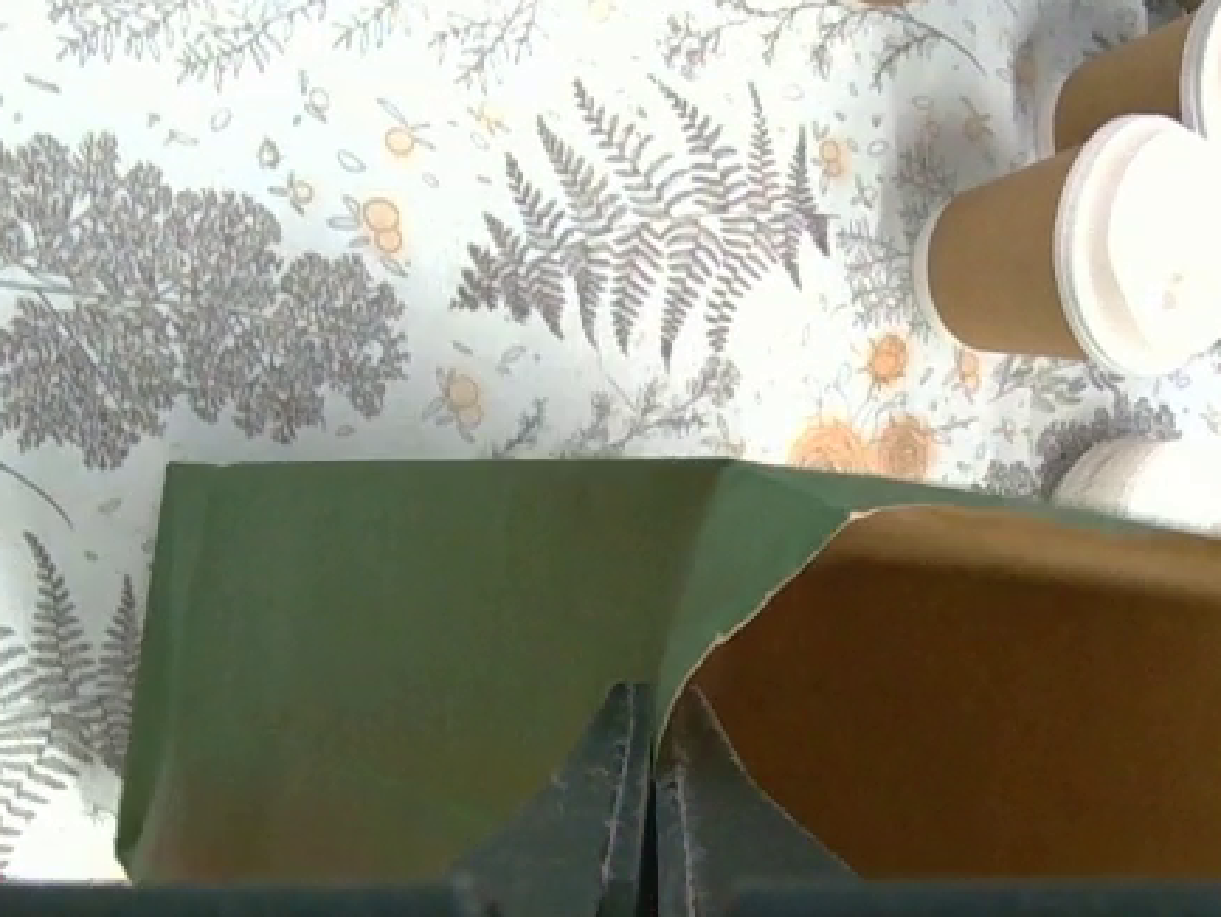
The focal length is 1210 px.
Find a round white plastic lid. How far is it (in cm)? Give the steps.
Pixel: (1149, 234)
Opposite edges: (1147, 116), (1147, 375)
Size in pixels = 375 - 116 = 259 px
Physical size ≈ 8.8 cm
Depth = focal length × physical size / size in pixels = 1210 × 8.8 / 259 = 41.1 cm
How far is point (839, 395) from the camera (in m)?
0.475
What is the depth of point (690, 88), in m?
0.428
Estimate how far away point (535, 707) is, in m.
0.168
